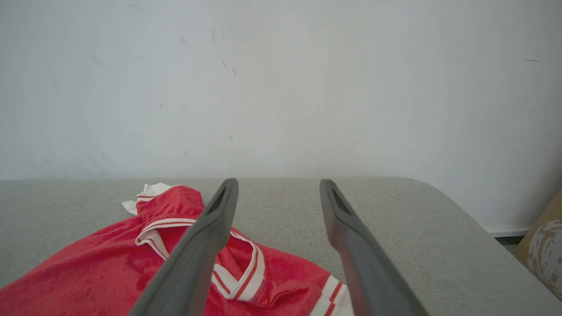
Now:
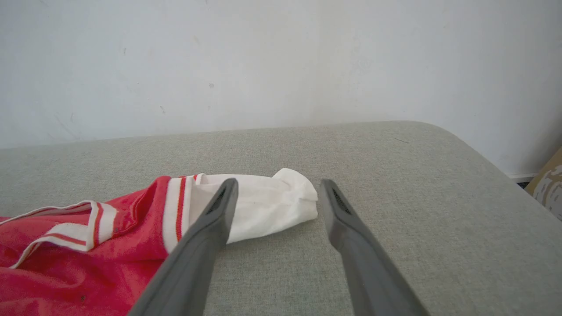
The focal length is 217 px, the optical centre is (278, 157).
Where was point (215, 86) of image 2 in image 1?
[234, 138]
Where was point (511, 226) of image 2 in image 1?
[486, 281]
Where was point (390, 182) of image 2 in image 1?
[383, 237]
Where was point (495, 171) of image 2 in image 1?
[476, 230]
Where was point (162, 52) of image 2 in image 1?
[193, 108]
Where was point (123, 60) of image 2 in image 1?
[158, 112]
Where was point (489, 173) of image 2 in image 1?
[470, 231]
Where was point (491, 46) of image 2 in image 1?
[474, 116]
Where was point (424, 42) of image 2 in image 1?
[414, 111]
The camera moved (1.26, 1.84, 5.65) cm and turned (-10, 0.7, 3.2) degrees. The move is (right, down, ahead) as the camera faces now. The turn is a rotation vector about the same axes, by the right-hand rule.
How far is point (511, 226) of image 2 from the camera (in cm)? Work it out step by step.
Same point in image 1: (486, 281)
Lens distortion: too large to triangulate
Estimated depth ≈ 19.7 cm
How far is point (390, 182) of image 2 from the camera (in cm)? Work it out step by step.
Same point in image 1: (383, 237)
Lens distortion: small
Corrected for the turn = (383, 237) rotated by (10, -0.7, -3.2) degrees = (378, 190)
Shift in x = 378 - 390 = -12 px
Pixels from centre = 378 - 278 = 100 px
Depth = (focal length · move right - pixels from centre · move ahead) / shift = (217 · 1.26 - 100 · 5.65) / (-12) = (273.42 - 565) / (-12) = -291.58 / (-12) = 24.3 cm
